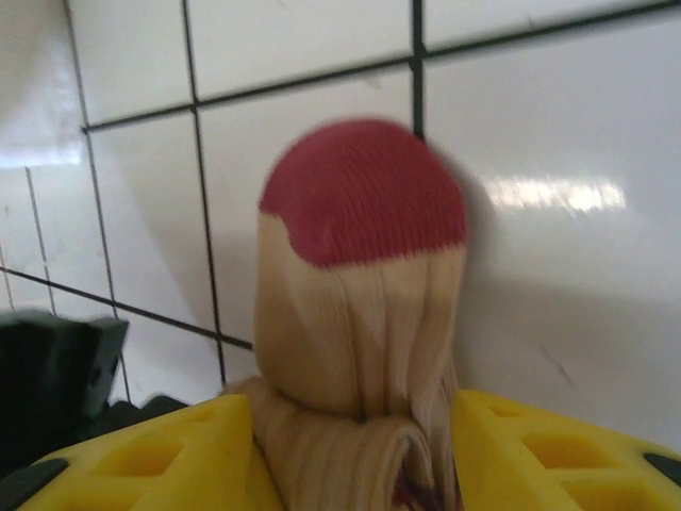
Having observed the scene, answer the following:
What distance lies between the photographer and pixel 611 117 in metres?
0.090

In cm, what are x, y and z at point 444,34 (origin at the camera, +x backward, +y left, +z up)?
(-10.7, -2.7, 5.8)

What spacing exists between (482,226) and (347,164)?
0.040m

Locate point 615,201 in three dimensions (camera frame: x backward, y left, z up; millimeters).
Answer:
(-92, -61, 13)

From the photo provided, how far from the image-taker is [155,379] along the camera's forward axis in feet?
0.774

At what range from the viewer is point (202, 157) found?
17.5 cm

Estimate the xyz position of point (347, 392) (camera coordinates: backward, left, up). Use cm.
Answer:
(-12.9, -0.2, -4.1)

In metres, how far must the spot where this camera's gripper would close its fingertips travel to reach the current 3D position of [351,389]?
0.035

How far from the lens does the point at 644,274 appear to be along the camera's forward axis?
91 mm

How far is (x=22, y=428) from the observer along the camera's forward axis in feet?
0.369

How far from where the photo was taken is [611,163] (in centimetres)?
9.1

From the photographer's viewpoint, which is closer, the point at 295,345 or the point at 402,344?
the point at 402,344

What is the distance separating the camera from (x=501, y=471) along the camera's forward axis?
2.56 inches

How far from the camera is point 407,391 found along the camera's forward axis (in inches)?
4.69

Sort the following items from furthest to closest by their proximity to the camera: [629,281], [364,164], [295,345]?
1. [295,345]
2. [364,164]
3. [629,281]

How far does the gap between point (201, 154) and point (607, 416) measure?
0.541ft

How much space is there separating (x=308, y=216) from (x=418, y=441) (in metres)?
0.070

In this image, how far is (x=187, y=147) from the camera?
0.588 ft

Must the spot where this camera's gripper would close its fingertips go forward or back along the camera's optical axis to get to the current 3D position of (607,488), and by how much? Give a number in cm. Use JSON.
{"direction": "back", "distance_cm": 3.6}

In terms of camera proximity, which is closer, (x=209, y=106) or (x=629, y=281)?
(x=629, y=281)

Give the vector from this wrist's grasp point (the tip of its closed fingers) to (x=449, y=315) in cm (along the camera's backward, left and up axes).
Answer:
(-1.9, -2.7, 2.0)

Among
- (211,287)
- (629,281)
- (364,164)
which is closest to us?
(629,281)

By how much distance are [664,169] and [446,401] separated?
0.077 metres

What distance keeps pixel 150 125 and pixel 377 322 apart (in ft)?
0.481

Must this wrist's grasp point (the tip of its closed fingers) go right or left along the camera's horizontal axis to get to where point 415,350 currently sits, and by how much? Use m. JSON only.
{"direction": "right", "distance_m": 0.019}

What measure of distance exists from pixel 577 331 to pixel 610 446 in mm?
42
